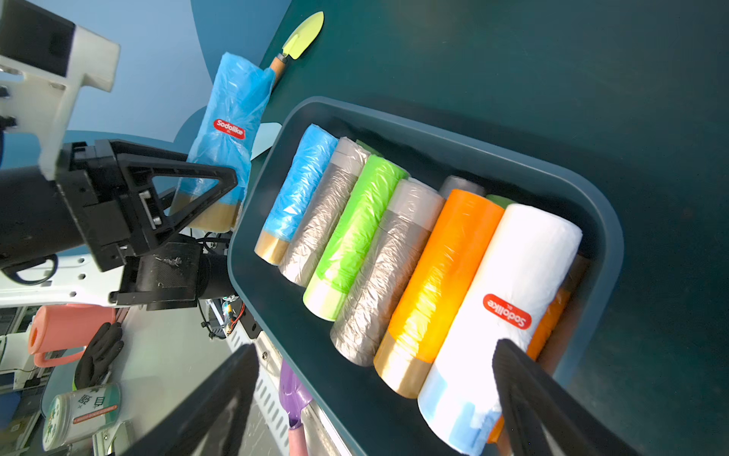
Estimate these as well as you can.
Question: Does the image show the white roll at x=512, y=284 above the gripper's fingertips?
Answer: Yes

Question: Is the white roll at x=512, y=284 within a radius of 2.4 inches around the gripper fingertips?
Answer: No

